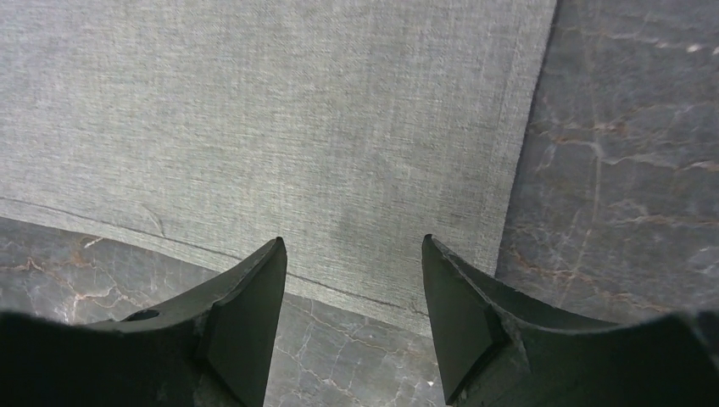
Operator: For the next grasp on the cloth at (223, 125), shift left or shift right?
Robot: left
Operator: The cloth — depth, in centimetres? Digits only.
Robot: 19.2
